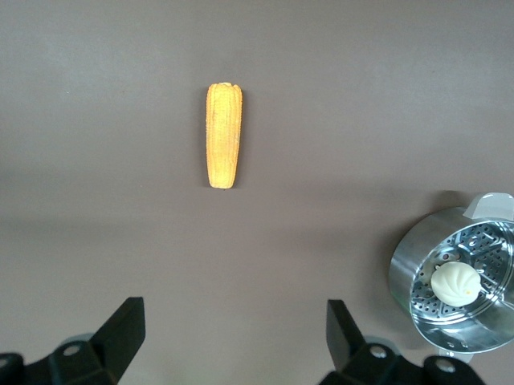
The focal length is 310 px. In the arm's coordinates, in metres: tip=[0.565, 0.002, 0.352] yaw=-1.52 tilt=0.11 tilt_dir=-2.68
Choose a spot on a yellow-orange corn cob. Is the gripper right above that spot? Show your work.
Yellow-orange corn cob: pixel (223, 95)
Spot straight below the gripper: (240, 184)
Error right in the image: about -0.020 m
Error up in the image: about 0.135 m
Image right, in the arm's axes = (cos(yaw), sin(yaw)) = (cos(-1.52), sin(-1.52)) = (0.051, -0.999)
Image up, in the arm's axes = (-sin(yaw), cos(yaw)) = (0.999, 0.051)
Move = error right * image right + error up * image up = -0.020 * (0.051, -0.999) + 0.135 * (0.999, 0.051) = (0.134, 0.027) m
New position = tip + move = (0.565, 0.002) + (0.134, 0.027) = (0.699, 0.029) m
Length of the move = sqrt(0.134^2 + 0.027^2) = 0.137 m
Lined up (within 0.02 m)? 0.137 >= 0.02, so no
